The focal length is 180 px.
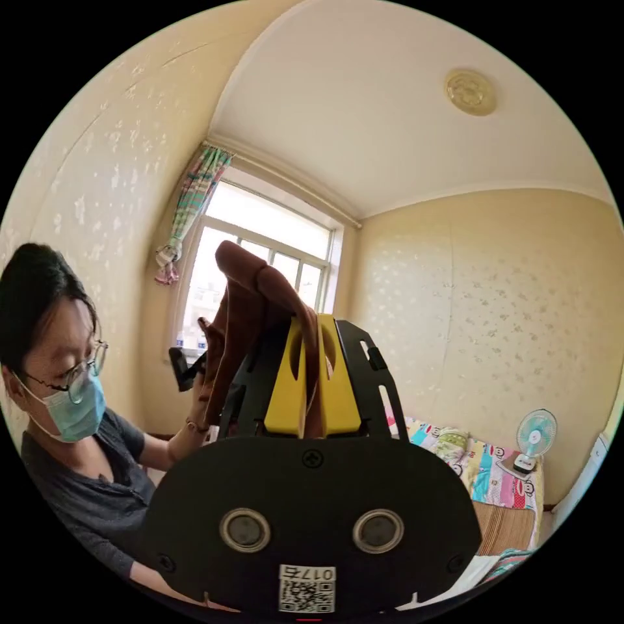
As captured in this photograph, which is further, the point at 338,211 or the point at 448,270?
the point at 338,211

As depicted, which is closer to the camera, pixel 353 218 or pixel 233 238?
pixel 233 238

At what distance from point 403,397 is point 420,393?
7.89 inches

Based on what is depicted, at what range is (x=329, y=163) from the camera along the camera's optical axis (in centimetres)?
166.8

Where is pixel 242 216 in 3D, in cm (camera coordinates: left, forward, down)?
(79.9, 182.7, -118.2)

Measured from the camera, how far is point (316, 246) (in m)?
2.518

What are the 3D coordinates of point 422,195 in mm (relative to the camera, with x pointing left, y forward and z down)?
(-1496, 1821, -1640)

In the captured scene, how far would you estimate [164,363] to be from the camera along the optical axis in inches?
52.49

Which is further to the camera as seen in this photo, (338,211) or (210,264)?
(338,211)

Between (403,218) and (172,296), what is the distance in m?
2.867

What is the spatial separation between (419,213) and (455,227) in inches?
21.72

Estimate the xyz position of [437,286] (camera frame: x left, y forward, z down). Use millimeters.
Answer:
(-1372, 1677, -351)

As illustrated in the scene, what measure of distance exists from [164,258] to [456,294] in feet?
8.855

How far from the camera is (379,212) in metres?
2.386

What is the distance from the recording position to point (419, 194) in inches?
71.64

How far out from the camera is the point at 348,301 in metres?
2.622

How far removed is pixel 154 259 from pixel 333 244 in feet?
7.564

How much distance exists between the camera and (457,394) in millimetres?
1303

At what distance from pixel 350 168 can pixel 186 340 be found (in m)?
2.645

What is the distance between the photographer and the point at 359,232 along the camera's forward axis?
104.80 inches

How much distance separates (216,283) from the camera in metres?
1.719
